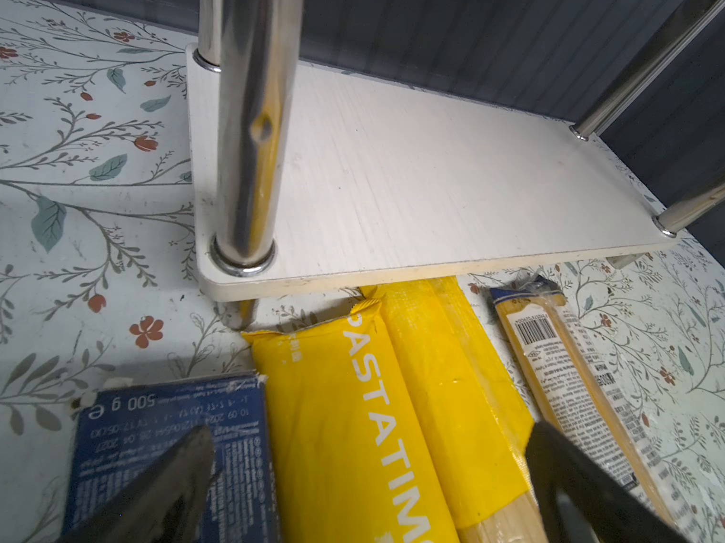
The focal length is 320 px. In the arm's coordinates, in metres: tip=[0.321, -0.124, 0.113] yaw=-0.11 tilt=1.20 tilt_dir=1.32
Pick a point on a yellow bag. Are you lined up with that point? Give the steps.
Yellow bag: at (470, 407)
Spot straight below the gripper: (315, 477)
Gap right in the image ≈ 0.092 m
Gap up in the image ≈ 0.037 m
Image right, in the arm's axes = (cos(yaw), sin(yaw)) = (cos(-0.11), sin(-0.11)) = (0.994, -0.110)
Image up, in the arm's axes = (-sin(yaw), cos(yaw)) = (0.110, 0.994)
Move = gap right × image right + gap up × image up = 0.092 × (0.994, -0.110) + 0.037 × (0.110, 0.994) = (0.096, 0.027) m
Goal = tip + move = (0.321, -0.124) + (0.096, 0.027) = (0.417, -0.097) m
Distance to move = √(0.096² + 0.027²) = 0.100 m
Lined up (within 0.02 m)? 0.100 ≥ 0.02, so no
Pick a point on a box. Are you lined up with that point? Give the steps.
Box: at (136, 419)
Spot straight below the gripper: (315, 477)
Gap right in the image ≈ -0.078 m
Gap up in the image ≈ 0.014 m
Image right, in the arm's axes = (cos(yaw), sin(yaw)) = (cos(-0.11), sin(-0.11)) = (0.994, -0.110)
Image up, in the arm's axes = (-sin(yaw), cos(yaw)) = (0.110, 0.994)
Move = gap right × image right + gap up × image up = -0.078 × (0.994, -0.110) + 0.014 × (0.110, 0.994) = (-0.076, 0.022) m
Goal = tip + move = (0.321, -0.124) + (-0.076, 0.022) = (0.245, -0.102) m
Distance to move = √((-0.076)² + 0.022²) = 0.079 m
Lined up (within 0.02 m)? 0.079 ≥ 0.02, so no
